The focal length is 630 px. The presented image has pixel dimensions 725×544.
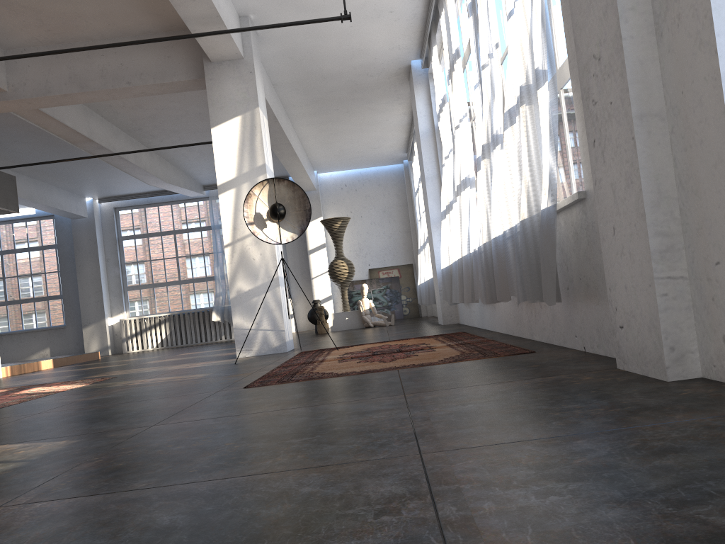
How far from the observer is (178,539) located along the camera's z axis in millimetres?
1201

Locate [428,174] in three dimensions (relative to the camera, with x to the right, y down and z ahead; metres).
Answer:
(0.59, -1.67, 9.43)

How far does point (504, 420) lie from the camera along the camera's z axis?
194 cm

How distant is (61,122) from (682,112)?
885 centimetres

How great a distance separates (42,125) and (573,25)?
8.36 m

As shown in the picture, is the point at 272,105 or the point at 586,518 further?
the point at 272,105

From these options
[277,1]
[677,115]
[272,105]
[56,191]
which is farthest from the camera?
[56,191]

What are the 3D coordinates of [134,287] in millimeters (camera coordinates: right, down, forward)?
(-6541, 57, 16080)

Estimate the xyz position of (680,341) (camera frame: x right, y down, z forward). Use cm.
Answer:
(106, 20, 227)

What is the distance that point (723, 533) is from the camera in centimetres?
93

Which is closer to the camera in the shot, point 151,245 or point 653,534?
point 653,534

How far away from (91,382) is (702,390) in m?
5.63

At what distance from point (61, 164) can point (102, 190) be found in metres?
2.57

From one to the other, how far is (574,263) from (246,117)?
16.4 ft

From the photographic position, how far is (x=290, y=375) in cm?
421

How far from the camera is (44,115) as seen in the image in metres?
8.46

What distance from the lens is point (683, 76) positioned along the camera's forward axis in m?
2.15

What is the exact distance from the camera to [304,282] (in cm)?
1618

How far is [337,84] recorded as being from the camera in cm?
995

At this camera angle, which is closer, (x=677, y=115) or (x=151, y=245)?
(x=677, y=115)

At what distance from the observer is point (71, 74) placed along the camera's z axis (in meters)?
7.48

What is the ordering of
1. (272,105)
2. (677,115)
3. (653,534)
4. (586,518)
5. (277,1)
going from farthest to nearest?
(272,105), (277,1), (677,115), (586,518), (653,534)

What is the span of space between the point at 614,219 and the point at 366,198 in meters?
13.9
